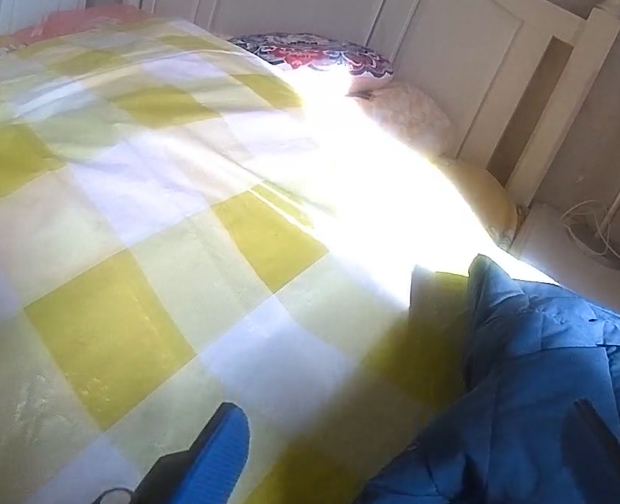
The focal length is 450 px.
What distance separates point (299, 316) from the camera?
231 mm

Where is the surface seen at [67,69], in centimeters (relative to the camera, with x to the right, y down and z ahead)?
(-18.4, -13.4, 28.2)

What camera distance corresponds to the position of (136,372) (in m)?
0.169

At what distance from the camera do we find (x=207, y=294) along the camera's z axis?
0.208 metres

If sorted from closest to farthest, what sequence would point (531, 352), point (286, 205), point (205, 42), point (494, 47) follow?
point (531, 352)
point (286, 205)
point (205, 42)
point (494, 47)

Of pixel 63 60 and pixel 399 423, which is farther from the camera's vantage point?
pixel 63 60

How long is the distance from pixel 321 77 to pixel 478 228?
1.642 feet

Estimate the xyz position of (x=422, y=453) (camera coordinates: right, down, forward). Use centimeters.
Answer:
(3.8, 7.1, 14.5)

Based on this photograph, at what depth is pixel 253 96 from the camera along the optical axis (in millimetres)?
325

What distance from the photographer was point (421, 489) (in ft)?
0.447

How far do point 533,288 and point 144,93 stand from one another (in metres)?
0.271

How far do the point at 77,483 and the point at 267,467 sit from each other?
0.074m

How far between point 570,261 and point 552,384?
2.276 ft

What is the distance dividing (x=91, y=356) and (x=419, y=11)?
1038 mm

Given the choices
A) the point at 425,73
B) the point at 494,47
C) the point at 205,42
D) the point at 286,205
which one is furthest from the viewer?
the point at 425,73

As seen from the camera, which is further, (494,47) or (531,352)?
(494,47)

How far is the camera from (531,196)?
0.935 m

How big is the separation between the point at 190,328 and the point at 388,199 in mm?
186

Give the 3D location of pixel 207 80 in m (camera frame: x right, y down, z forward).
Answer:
(-0.081, -0.127, 0.320)

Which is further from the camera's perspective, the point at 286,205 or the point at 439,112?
the point at 439,112

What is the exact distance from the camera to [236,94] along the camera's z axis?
1.036 feet

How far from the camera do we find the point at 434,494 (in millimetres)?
135

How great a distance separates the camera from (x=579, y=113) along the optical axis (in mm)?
848
